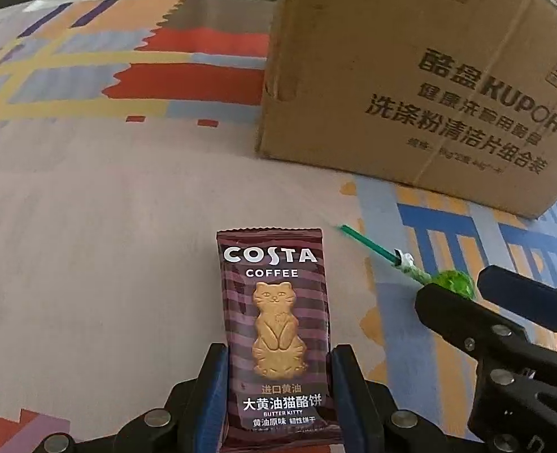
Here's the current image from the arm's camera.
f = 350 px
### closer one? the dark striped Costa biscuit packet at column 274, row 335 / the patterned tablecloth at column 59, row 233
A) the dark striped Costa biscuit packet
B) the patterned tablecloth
A)

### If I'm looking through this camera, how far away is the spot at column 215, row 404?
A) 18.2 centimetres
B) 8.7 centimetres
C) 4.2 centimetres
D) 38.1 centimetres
B)

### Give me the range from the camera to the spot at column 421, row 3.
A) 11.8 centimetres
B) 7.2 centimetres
A)

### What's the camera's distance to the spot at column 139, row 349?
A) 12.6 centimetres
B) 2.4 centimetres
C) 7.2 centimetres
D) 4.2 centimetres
A)

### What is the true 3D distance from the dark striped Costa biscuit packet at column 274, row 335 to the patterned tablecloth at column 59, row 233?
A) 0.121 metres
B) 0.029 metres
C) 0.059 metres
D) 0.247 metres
A)

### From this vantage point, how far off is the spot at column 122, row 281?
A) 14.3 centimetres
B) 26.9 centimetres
A)

